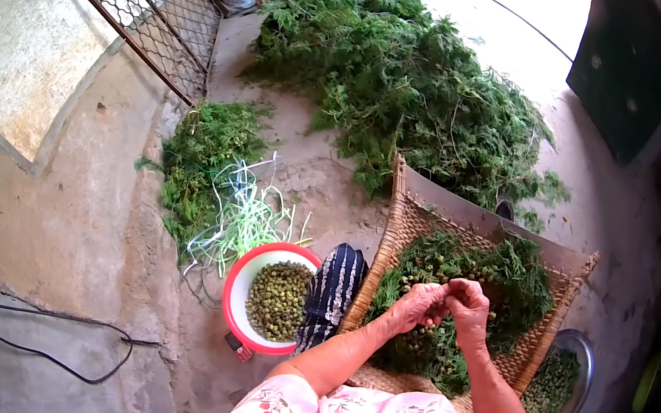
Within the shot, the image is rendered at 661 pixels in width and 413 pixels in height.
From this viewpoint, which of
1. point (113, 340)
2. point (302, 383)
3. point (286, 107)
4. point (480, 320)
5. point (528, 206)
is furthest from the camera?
point (286, 107)

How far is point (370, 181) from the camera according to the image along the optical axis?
3.326 ft

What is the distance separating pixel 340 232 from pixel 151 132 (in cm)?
104.1

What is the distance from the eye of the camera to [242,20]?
6.913 feet

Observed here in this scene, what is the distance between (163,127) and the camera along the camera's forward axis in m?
1.119

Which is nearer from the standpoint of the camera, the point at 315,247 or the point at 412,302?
the point at 412,302

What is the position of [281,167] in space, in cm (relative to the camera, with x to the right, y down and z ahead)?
(-21.6, -17.3, 113.7)

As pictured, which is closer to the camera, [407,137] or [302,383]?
[302,383]

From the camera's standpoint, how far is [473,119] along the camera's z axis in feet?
2.949

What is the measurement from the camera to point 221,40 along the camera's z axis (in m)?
1.814

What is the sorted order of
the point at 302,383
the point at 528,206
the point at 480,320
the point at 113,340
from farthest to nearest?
the point at 528,206 > the point at 113,340 > the point at 480,320 > the point at 302,383

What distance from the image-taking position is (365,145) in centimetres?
105.7

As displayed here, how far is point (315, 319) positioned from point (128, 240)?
82.9 centimetres

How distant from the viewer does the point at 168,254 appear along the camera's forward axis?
3.226 feet

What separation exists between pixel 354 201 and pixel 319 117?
44.4 cm

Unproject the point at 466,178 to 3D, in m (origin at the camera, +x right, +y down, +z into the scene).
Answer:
(0.536, -0.101, 0.925)

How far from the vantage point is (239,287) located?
84.9 centimetres

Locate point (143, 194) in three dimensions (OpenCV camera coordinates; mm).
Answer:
(-791, -44, 907)

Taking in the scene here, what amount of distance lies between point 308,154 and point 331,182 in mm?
190

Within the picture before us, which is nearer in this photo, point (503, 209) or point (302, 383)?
point (302, 383)

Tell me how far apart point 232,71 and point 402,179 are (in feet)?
5.345

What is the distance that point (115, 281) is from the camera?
67.3 cm

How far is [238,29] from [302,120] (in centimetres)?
159.5
